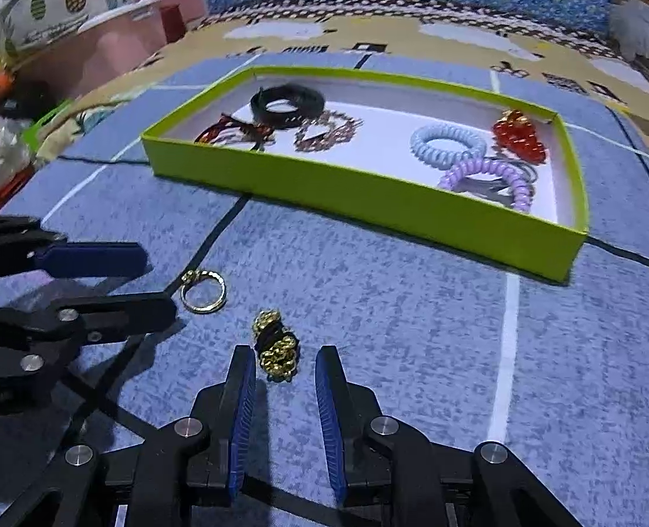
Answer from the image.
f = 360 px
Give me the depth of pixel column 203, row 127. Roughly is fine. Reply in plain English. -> Roughly 0.28 metres from the viewpoint.
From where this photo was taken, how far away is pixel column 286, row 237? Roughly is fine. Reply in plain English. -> It's 0.18 metres away.
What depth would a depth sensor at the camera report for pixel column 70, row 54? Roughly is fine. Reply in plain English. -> It's 0.77 metres away.
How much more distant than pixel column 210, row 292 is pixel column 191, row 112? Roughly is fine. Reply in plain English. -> Estimated 0.10 metres.
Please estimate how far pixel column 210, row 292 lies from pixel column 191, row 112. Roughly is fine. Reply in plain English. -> Around 0.17 metres, point to point.
